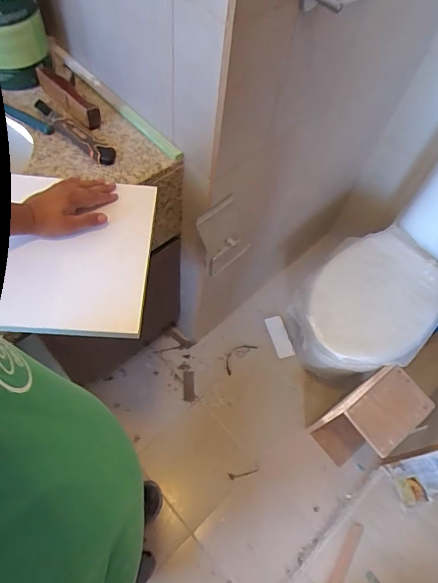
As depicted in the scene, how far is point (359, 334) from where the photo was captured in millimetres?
1193

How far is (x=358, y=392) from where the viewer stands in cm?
111.1

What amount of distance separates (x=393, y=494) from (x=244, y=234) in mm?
1015

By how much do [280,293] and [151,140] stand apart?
96.4 cm

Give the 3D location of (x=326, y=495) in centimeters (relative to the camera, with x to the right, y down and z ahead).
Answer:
(36.1, 68.7, 131.1)

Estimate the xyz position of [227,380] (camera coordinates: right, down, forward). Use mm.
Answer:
(34, 341, 1485)

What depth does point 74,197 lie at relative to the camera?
66.5 centimetres

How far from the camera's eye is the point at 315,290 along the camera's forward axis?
3.900ft

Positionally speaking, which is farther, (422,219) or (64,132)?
(422,219)

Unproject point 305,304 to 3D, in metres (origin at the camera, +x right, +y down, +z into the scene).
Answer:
(0.260, 0.040, 1.177)

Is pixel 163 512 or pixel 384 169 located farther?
pixel 384 169

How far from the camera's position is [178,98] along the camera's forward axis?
73.9cm

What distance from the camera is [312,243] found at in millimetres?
1744

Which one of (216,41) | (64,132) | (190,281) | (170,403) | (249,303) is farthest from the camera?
(249,303)

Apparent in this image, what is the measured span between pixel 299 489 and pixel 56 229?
1.160 m

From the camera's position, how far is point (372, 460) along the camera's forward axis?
1.351m

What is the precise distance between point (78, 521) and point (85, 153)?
2.421 ft

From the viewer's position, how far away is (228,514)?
1.272 meters

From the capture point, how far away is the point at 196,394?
1461 millimetres

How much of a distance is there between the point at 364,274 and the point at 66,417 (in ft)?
3.642

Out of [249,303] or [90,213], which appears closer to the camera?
[90,213]

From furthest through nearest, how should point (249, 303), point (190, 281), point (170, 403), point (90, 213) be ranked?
1. point (249, 303)
2. point (170, 403)
3. point (190, 281)
4. point (90, 213)

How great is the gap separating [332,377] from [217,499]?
58.2 cm
